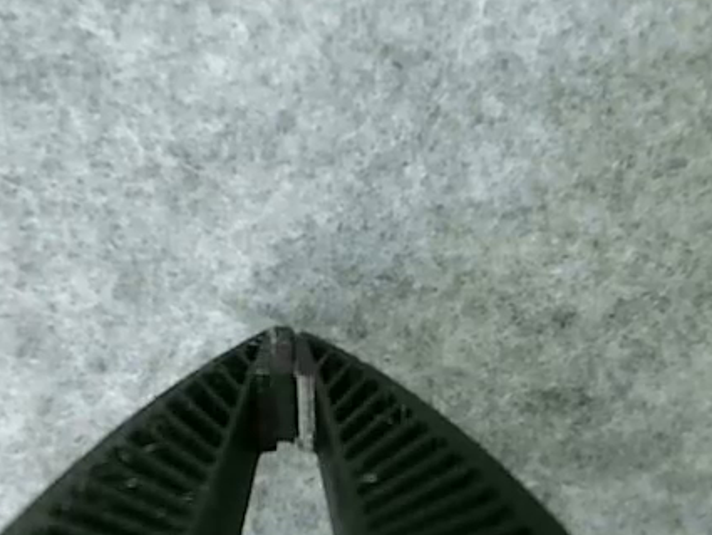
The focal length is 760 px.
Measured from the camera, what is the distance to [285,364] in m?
0.116

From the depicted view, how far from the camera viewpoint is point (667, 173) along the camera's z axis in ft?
0.399

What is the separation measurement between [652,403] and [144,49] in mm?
97

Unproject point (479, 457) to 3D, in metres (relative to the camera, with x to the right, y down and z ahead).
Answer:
(0.015, 0.023, 0.096)

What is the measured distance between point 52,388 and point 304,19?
0.071 meters

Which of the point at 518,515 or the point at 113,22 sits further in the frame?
the point at 113,22

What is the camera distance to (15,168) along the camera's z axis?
0.115 m

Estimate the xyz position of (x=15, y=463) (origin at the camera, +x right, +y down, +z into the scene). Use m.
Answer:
(-0.056, 0.032, 0.125)

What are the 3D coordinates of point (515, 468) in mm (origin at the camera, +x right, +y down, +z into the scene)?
(26, 33, 128)

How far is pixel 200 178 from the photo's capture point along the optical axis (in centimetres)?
11.6

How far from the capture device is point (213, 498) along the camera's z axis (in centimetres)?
9.5

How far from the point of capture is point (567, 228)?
12.2cm

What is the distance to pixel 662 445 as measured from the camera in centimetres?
12.9

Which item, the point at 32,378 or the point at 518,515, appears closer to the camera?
the point at 518,515

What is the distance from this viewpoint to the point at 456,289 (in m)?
0.122

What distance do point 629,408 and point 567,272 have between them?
0.025 m

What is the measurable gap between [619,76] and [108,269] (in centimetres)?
8.5

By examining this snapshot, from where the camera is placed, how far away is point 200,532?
8.9cm

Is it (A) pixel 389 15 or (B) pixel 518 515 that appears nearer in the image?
(B) pixel 518 515

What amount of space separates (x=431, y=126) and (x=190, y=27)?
0.039 metres

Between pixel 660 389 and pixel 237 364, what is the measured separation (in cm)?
6.8
